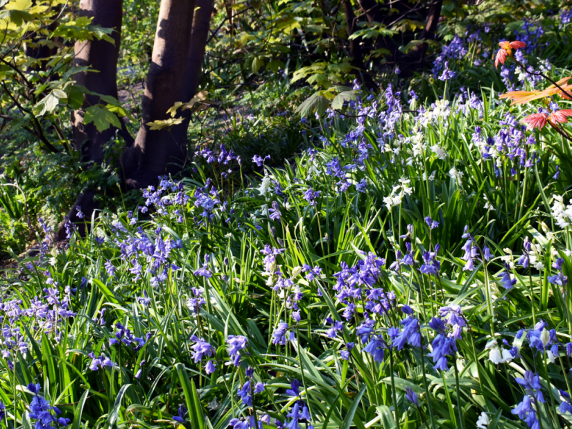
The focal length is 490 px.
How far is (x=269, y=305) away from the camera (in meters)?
2.63

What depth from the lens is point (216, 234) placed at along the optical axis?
330 centimetres

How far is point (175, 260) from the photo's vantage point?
2.91 metres

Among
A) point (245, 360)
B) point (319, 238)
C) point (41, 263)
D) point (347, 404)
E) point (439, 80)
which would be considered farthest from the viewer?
point (439, 80)

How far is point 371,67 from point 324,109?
2883 mm

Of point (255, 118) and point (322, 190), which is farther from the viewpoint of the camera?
point (255, 118)

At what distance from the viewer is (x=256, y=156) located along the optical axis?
3.57 meters

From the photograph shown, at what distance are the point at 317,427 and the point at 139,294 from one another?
158cm

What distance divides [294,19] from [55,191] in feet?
9.75

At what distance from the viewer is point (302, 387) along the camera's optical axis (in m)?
1.89

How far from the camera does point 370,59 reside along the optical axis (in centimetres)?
671

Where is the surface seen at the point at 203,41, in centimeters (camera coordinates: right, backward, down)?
(-94, -558, -199)

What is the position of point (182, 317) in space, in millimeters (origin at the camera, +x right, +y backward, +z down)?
(-515, -2440, 507)

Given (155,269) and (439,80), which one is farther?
(439,80)

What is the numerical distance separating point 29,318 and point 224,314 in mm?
1239

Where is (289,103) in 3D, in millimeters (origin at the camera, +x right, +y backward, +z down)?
(46, -6349, -1442)

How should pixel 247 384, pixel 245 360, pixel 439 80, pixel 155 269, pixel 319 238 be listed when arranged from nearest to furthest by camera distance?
1. pixel 247 384
2. pixel 245 360
3. pixel 155 269
4. pixel 319 238
5. pixel 439 80

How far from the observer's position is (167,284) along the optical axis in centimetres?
266

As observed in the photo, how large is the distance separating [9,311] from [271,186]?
1.73 meters

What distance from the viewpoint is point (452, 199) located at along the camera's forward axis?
2645 millimetres

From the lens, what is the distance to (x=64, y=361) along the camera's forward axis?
6.73 feet

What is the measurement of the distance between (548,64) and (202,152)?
3.48m

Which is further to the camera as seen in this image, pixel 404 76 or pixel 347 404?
pixel 404 76
